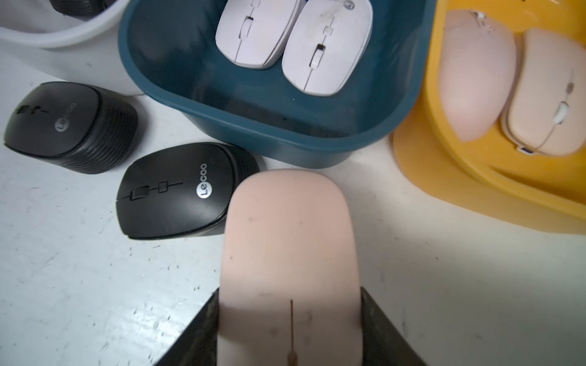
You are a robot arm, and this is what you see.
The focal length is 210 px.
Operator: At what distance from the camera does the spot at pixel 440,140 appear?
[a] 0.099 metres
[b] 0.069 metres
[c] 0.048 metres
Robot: a
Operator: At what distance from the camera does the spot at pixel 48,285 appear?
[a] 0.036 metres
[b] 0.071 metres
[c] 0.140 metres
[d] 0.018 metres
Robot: c
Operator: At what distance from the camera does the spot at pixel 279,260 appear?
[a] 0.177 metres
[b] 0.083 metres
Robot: b
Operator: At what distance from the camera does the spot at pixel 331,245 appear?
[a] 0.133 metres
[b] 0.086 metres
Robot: b
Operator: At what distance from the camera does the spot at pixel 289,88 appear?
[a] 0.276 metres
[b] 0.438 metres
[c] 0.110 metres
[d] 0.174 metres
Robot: d
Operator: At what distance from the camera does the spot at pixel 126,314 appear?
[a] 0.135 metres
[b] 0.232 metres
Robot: a
